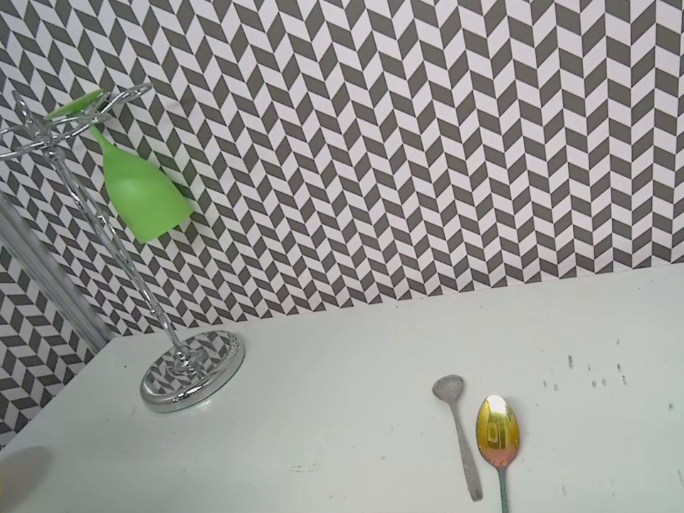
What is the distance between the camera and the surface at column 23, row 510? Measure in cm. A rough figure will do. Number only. 59
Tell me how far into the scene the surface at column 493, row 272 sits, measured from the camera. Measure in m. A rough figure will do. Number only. 0.66
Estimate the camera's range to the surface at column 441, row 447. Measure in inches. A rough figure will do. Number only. 18
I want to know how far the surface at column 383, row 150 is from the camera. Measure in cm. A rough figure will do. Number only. 63
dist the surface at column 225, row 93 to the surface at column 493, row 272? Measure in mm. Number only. 410
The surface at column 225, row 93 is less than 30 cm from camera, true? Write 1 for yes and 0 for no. 0
